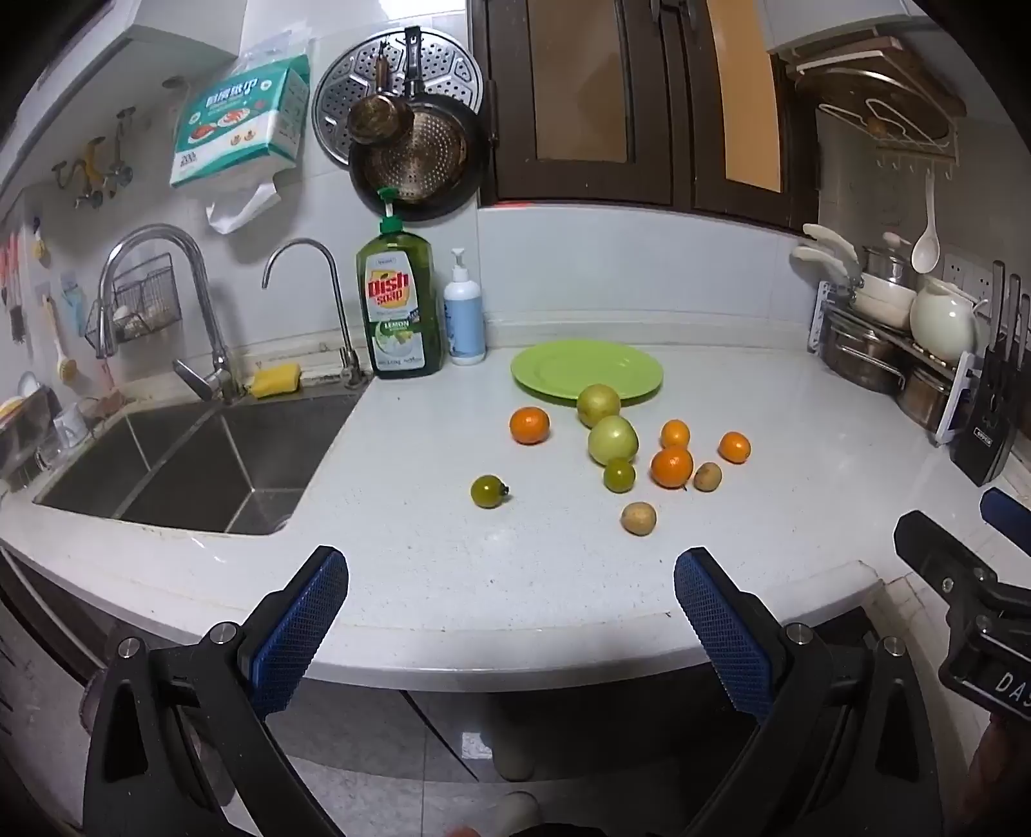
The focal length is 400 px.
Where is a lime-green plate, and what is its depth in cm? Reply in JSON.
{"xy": [560, 367], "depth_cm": 59.3}
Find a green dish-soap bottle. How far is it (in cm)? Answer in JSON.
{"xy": [395, 263], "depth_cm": 50.3}
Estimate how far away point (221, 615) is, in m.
0.23
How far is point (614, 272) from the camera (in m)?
0.64
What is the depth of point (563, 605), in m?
0.26
